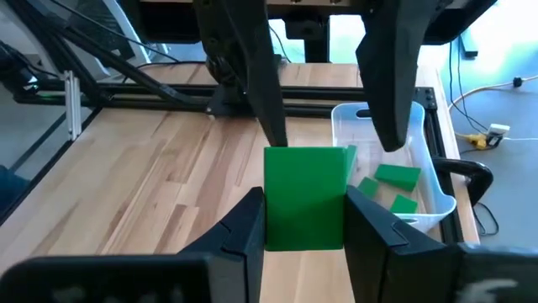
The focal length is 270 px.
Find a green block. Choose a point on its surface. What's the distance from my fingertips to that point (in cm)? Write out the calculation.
Where the fingertips would meet: at (300, 198), depth ≈ 10.9 cm
Green block: at (304, 198), depth ≈ 9.7 cm
Ahead = object depth - fingertip depth = 9.7 - 10.9 = -1.2 cm
Right of the fingertips ≈ 0.0 cm
Down from the fingertips ≈ -0.2 cm
Distance = √(ahead² + right² + down²) = √((-1.2)² + 0.0² + (-0.2)²) = 1.2 cm
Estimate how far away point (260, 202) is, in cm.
9.1
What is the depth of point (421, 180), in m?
0.404
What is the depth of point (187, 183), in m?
0.489
